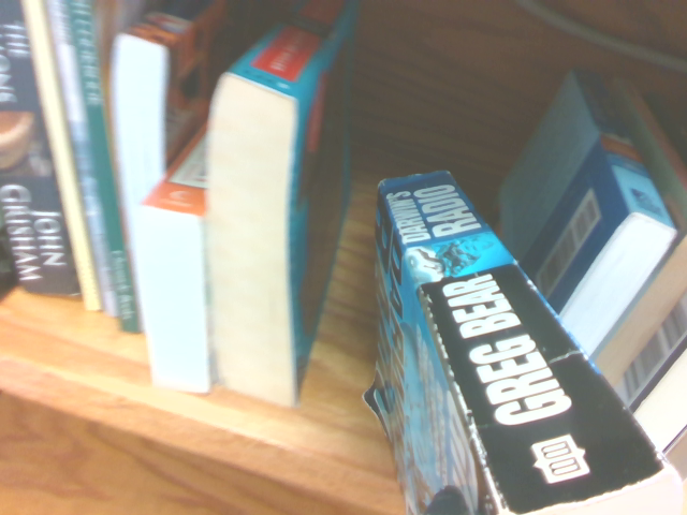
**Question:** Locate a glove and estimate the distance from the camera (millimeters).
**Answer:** No glove in view.

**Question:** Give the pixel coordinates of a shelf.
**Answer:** [334, 311]

